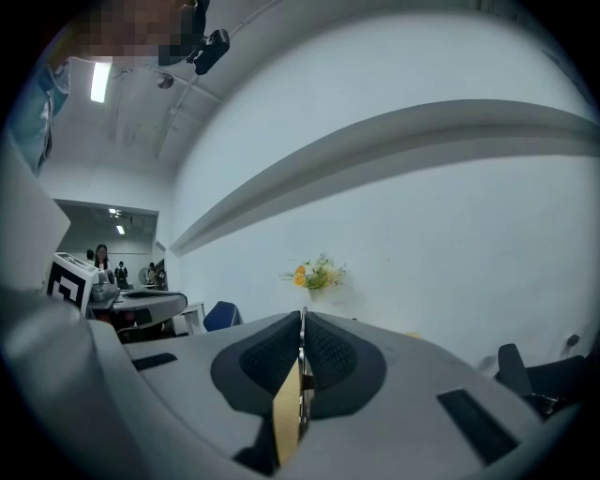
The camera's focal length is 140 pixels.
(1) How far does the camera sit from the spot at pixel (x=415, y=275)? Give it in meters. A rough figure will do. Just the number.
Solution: 0.43
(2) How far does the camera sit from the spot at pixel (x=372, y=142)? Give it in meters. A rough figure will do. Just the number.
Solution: 0.51
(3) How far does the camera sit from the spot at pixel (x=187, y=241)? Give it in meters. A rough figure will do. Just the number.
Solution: 1.65
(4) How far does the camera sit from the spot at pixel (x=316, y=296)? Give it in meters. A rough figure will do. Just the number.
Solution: 0.47
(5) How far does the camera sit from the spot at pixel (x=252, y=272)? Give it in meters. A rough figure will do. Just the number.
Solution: 0.88
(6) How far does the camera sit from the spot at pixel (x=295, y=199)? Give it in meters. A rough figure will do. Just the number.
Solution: 0.75
